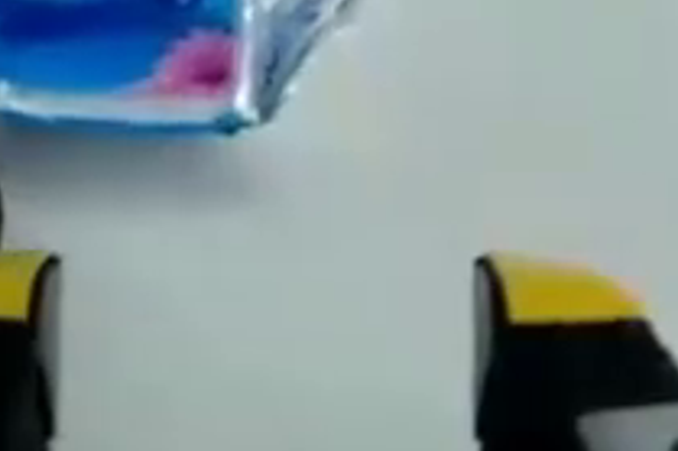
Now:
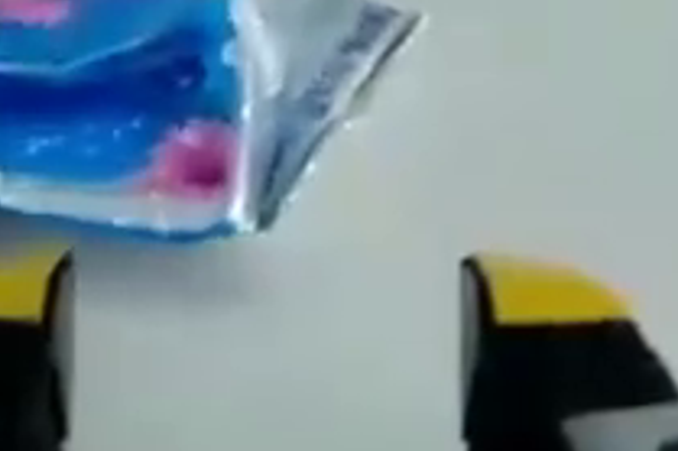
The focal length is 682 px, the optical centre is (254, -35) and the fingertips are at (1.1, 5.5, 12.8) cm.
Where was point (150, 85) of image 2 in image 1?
[154, 4]
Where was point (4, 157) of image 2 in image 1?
[19, 73]
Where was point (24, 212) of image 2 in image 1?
[40, 119]
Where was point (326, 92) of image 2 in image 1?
[314, 3]
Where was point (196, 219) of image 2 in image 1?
[202, 113]
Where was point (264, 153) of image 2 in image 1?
[262, 56]
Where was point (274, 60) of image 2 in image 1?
out of view
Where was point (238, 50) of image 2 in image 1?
out of view
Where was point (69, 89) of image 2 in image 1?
[78, 10]
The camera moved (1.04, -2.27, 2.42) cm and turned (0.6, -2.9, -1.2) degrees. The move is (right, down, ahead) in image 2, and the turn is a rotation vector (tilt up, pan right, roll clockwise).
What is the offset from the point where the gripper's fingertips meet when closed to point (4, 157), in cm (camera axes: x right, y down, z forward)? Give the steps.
Same point in image 1: (19, 73)
Lens distortion: too large to triangulate
Depth by eye ≈ 19.9 cm
Right of the camera ≈ -7.9 cm
Down from the camera ≈ 6.1 cm
Offset = (right, down, depth) − fingertips = (-7.9, 6.1, 19.9) − (1.1, 5.5, 12.8) = (-9.0, 0.6, 7.1) cm
Would the fingertips close on that exact spot? no
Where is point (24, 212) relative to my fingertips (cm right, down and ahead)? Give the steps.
Same point in image 1: (40, 119)
Lens distortion: too large to triangulate
Depth by eye ≈ 18.1 cm
Right of the camera ≈ -6.7 cm
Down from the camera ≈ 7.2 cm
Offset = (right, down, depth) − fingertips = (-6.7, 7.2, 18.1) − (1.1, 5.5, 12.8) = (-7.8, 1.7, 5.3) cm
Would the fingertips close on that exact spot? no
